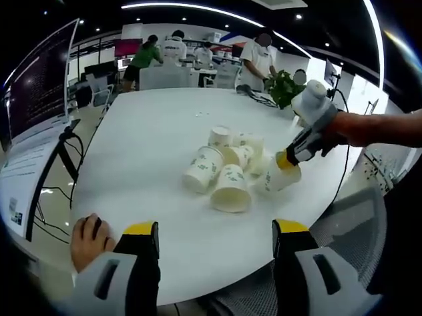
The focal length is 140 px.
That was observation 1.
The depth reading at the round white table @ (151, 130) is 47.6 centimetres.
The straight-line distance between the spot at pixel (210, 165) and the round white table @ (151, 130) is 30.8 centimetres.
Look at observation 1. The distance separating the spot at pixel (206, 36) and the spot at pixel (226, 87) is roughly 325.9 centimetres.
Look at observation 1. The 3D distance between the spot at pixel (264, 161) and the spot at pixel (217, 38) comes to 548.3 centimetres.
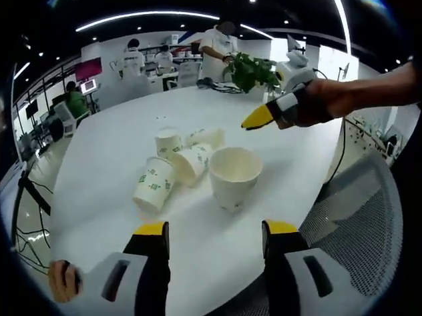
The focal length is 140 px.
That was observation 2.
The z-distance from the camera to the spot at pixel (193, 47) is 300.0 centimetres.
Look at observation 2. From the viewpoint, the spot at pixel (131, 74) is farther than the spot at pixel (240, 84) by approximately 79.1 centimetres.
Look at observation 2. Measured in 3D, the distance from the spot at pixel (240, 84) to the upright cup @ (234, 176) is 73.3 centimetres.
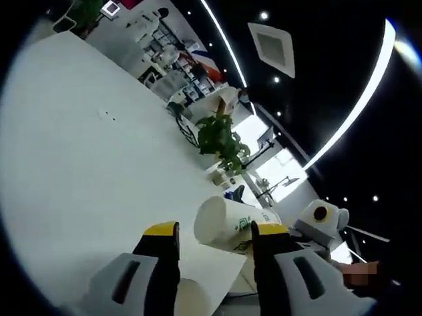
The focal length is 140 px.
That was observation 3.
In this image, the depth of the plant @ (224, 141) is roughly 72.6 centimetres.
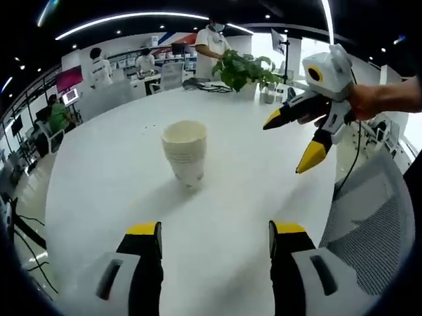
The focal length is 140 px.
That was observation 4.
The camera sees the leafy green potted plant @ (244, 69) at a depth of 60.9 centimetres.
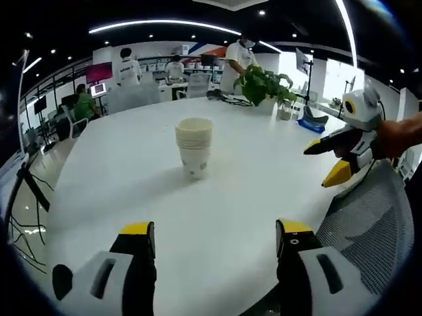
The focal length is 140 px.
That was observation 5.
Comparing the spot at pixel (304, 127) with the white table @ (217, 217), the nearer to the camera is the white table @ (217, 217).
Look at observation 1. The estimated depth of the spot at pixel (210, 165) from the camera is 28.8 centimetres.
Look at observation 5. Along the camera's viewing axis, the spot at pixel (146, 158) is 37.8 centimetres out.
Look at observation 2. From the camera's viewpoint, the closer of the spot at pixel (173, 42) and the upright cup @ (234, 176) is the upright cup @ (234, 176).
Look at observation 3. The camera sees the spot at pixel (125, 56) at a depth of 149.7 centimetres.
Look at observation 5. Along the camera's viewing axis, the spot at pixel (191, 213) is 23.6 centimetres out.
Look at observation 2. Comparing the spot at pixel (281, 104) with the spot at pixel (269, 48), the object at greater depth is the spot at pixel (269, 48).
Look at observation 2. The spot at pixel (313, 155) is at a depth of 37.0 centimetres.
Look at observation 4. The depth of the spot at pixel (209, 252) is 17.6 centimetres.
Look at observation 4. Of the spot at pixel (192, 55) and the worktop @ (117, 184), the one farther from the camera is the spot at pixel (192, 55).
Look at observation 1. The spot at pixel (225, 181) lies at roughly 25.9 centimetres from the camera.
